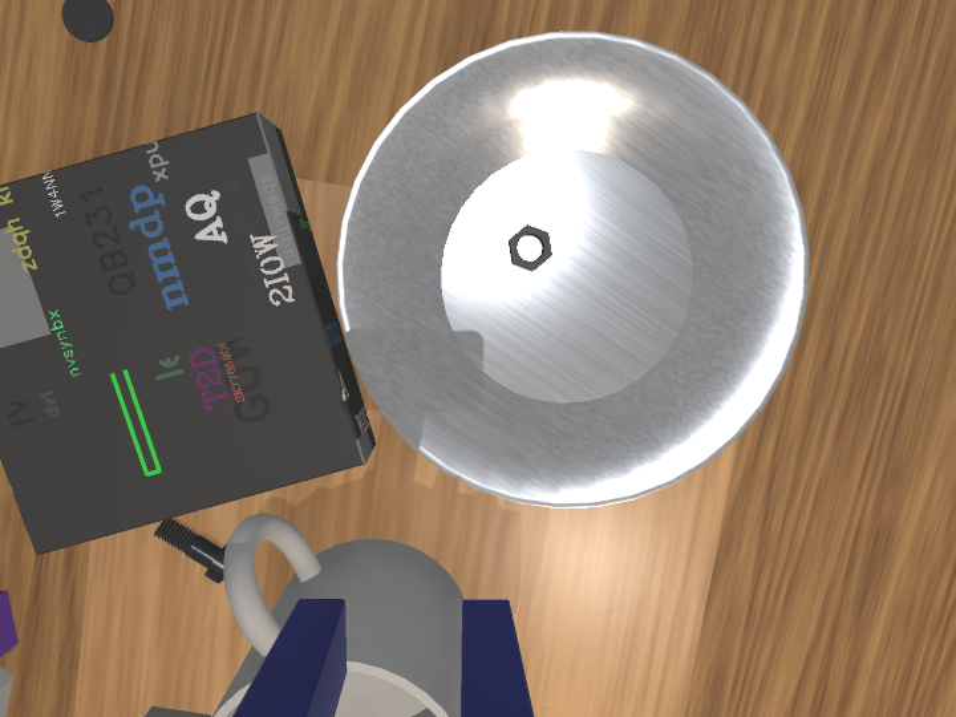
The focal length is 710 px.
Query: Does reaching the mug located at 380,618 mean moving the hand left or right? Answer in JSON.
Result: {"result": "left"}
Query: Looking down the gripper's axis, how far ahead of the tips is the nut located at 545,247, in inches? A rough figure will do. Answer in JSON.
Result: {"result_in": 7}
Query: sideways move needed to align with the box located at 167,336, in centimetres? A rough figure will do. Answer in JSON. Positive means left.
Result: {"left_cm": 10}
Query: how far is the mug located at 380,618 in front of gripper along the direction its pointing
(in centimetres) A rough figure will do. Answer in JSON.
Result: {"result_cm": 12}
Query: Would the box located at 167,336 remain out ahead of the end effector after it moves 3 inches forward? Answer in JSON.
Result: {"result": true}
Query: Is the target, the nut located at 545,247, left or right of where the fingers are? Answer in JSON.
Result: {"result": "right"}
